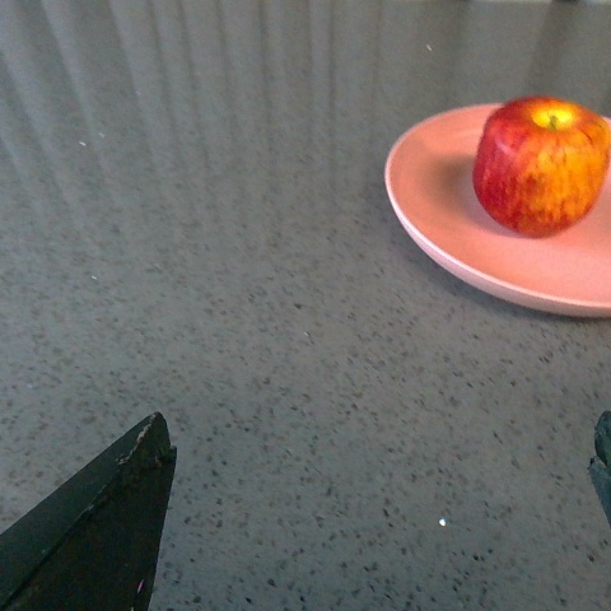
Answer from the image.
**If the apple were shoved to the right across the picture, would it head toward the middle or the edge?**
the edge

**Facing the lens head-on, would the apple be off to your left or right?**
left

